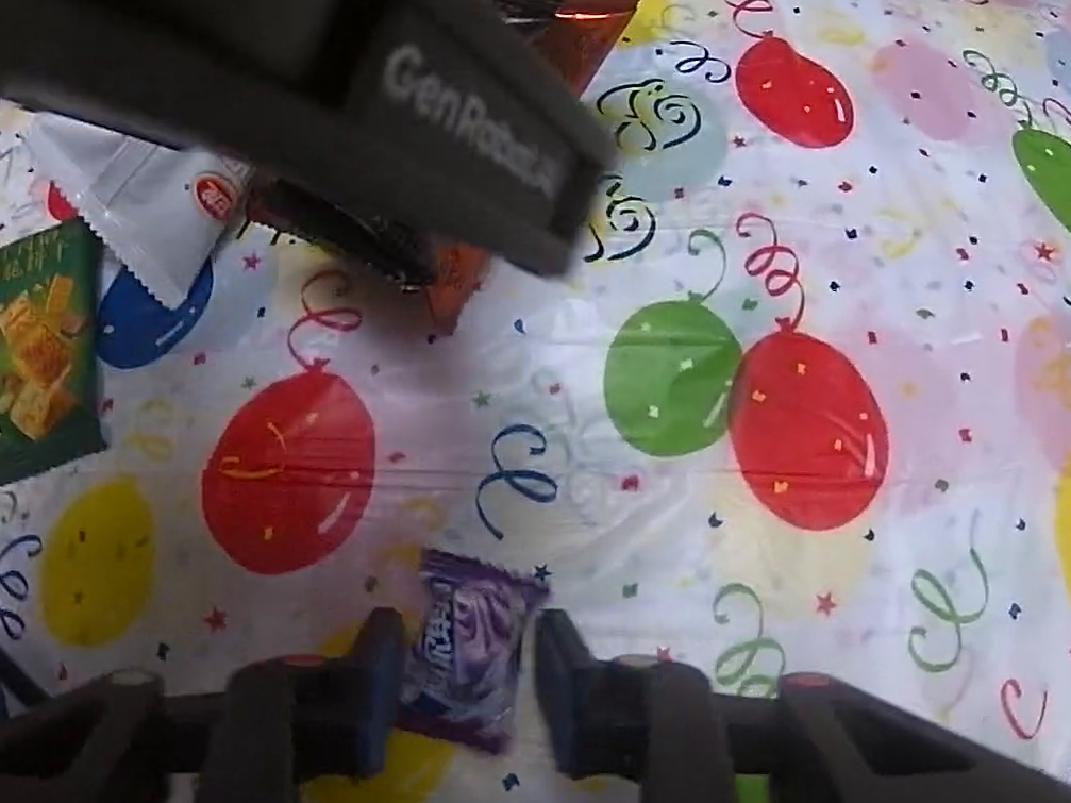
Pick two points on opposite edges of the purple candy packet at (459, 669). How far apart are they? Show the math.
Real size ≈ 4.0 cm
Opposite edges: (441, 738), (488, 563)
Apparent size = √((488 - 441)² + (738 - 563)²) = 181 px
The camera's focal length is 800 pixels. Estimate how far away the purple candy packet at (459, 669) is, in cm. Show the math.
Distance = focal length · real size / apparent size = 800 · 4.0 / 181 = 17.7 cm
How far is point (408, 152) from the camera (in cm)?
5.8
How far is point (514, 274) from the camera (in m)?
0.203
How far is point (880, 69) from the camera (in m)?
0.219
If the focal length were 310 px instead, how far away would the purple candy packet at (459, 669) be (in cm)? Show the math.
Distance = focal length · real size / apparent size = 310 · 4.0 / 181 = 6.9 cm
